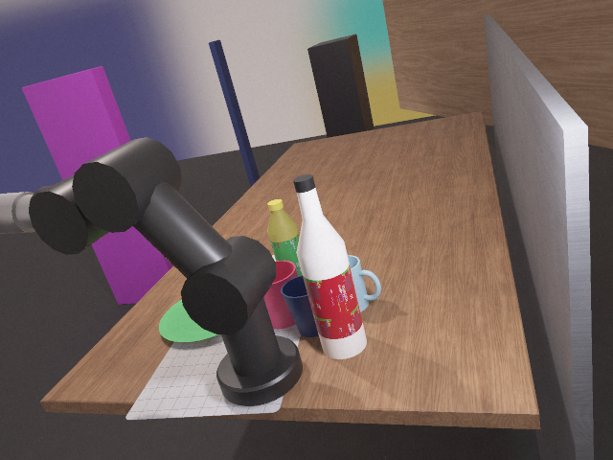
1. between the spot at <188, 326> and the bottle at <328, 278> which is further from camera
A) the bottle at <328, 278>
B) the spot at <188, 326>
B
2. between the spot at <380, 247> and the spot at <471, 429> which is further from camera
A) the spot at <380, 247>
B) the spot at <471, 429>
B
3. between the spot at <2, 211> and the spot at <582, 432> which is further from camera
A) the spot at <2, 211>
B) the spot at <582, 432>
A
4. What depth would a depth sensor at the camera report for the spot at <193, 297>?
A) 18.3 in
B) 12.1 in
C) 27.6 in
C
5. How far is the spot at <244, 401> from where the picture was taken?
A) 29.5 in
B) 56.8 in
A
6. how far is the spot at <2, 211> from the bottle at <328, 278> in real life
A) 7.8 in
B) 20.9 in
C) 34.2 in
D) 12.8 in
B
7. Can you measure the spot at <193, 297> to the spot at <188, 326>?
A) 67.4 in
B) 13.1 in
C) 39.1 in
D) 22.6 in
B
